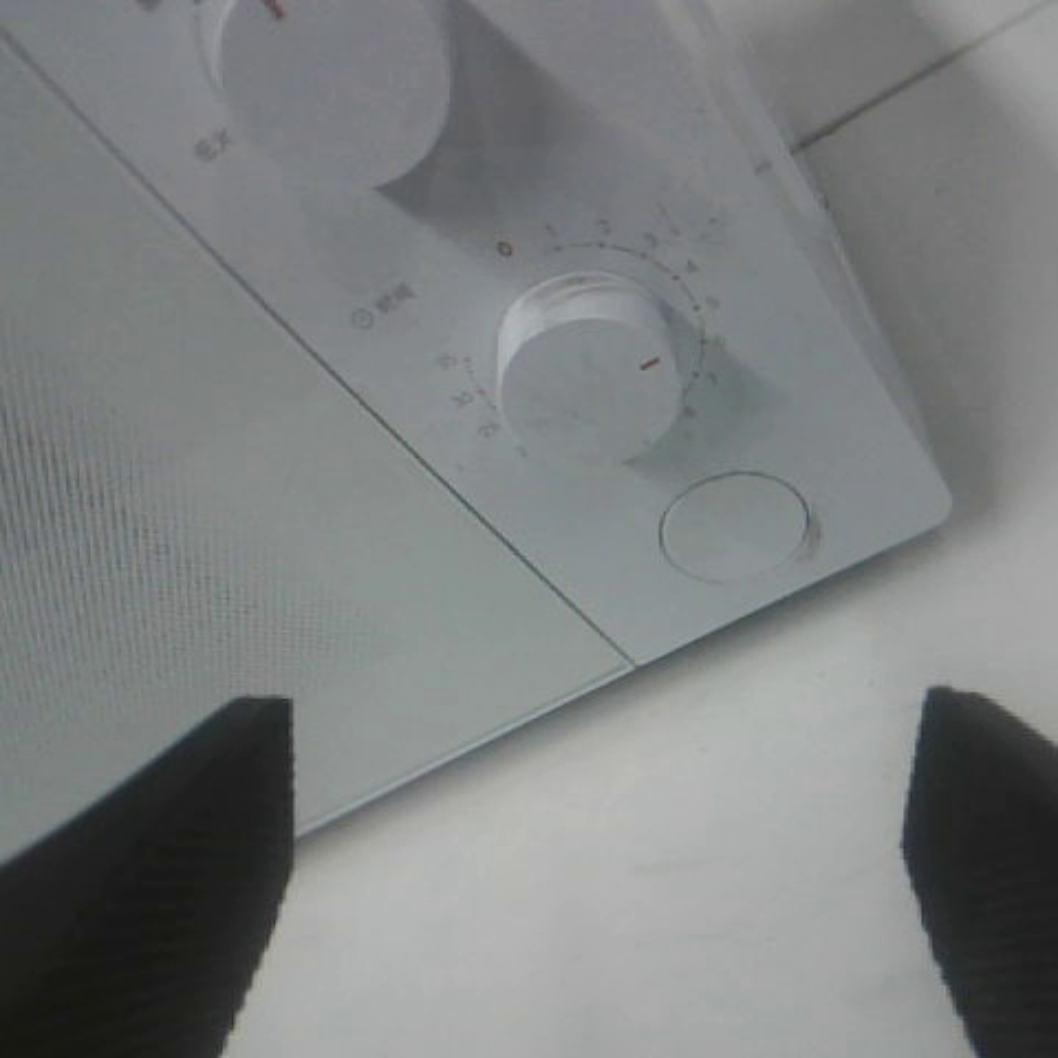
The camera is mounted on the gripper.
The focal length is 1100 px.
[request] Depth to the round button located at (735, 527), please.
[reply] approx. 26.2 centimeters
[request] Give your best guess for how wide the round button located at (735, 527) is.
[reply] approx. 3.5 centimeters
